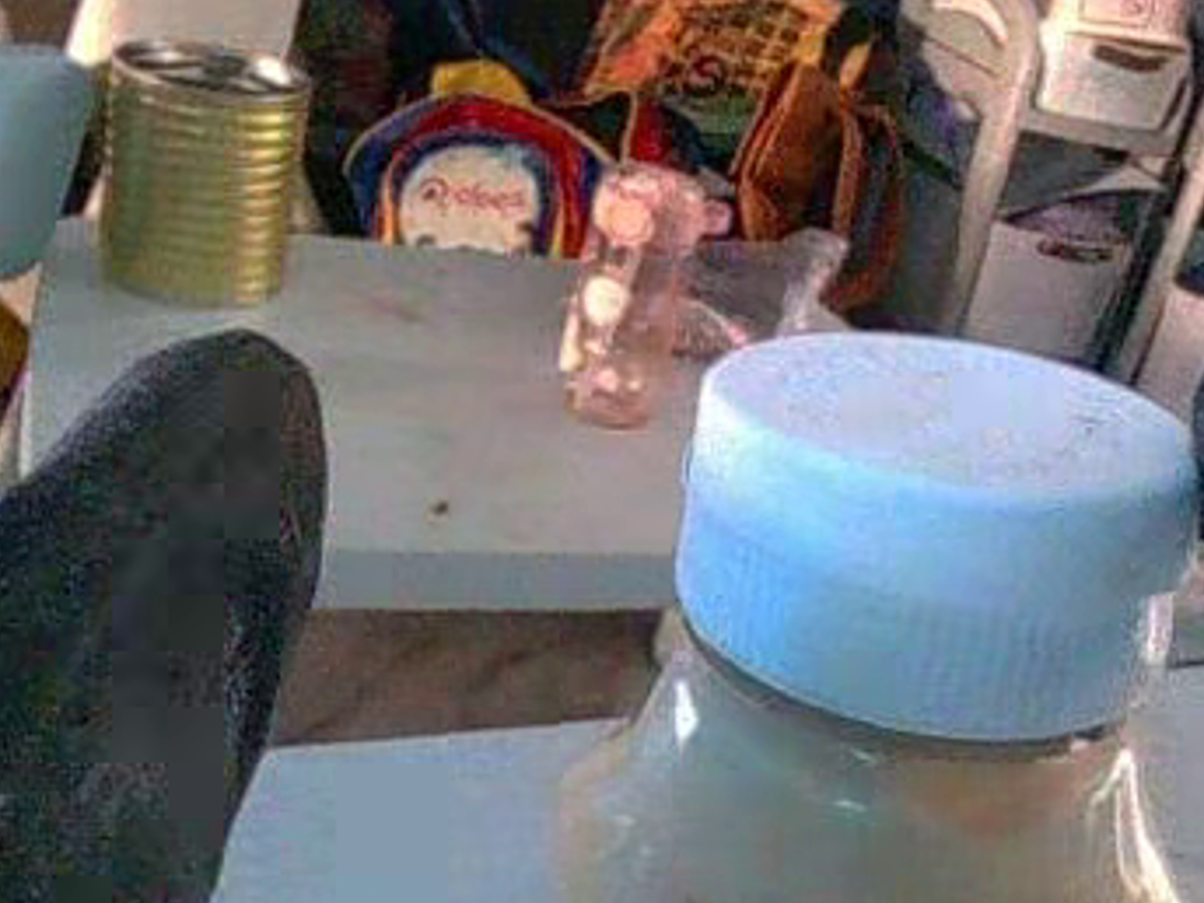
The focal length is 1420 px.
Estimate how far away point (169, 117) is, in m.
1.014
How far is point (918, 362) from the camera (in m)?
0.103
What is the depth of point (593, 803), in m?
0.103
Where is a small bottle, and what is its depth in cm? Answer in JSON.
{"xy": [901, 862], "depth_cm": 8.8}
